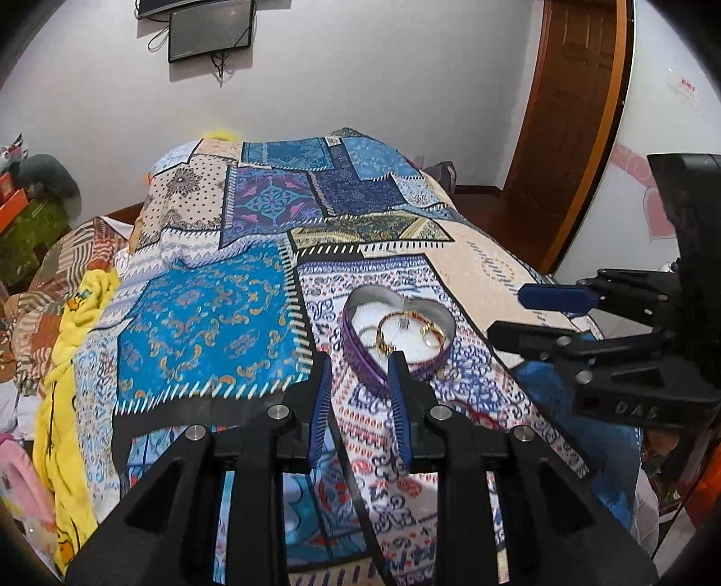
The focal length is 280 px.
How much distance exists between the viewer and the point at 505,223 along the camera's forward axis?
5.939 feet

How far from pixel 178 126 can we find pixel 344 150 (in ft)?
3.176

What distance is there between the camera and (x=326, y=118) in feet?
4.153

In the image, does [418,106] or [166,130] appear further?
[418,106]

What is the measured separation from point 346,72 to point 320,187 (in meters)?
1.014

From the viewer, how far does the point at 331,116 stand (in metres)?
1.268

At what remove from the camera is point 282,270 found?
32.9 centimetres

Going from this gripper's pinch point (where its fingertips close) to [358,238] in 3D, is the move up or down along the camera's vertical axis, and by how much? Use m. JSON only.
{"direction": "up", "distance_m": 0.105}

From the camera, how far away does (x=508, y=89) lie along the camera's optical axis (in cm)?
140.8

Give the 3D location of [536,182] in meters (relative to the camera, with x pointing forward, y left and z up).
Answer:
(1.587, -1.250, 0.771)

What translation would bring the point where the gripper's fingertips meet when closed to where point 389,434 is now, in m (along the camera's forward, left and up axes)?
(0.055, -0.021, -0.073)

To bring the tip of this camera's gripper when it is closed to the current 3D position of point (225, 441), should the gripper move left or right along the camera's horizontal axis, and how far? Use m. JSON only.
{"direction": "left", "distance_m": 0.040}

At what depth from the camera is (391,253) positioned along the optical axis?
0.356 m

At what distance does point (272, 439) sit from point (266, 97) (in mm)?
1474

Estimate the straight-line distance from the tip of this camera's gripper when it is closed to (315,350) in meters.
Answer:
0.118

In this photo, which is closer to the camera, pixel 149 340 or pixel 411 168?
pixel 149 340

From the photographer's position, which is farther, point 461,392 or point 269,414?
point 461,392

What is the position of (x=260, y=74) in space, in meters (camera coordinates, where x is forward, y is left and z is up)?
(0.963, 0.486, 1.037)

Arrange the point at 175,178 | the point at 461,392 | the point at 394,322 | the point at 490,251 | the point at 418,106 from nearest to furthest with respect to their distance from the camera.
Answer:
the point at 461,392 → the point at 394,322 → the point at 490,251 → the point at 175,178 → the point at 418,106

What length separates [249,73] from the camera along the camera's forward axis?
0.939 meters

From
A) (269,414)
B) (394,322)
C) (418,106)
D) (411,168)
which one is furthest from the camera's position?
(418,106)

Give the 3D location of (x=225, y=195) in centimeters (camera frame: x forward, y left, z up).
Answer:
(51.6, 29.0, 20.2)

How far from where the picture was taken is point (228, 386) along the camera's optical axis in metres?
0.199

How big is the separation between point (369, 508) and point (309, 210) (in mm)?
489

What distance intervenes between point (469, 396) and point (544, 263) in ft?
4.135

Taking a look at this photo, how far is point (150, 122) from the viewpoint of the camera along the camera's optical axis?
868 millimetres

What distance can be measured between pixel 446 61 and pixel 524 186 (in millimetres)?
1079
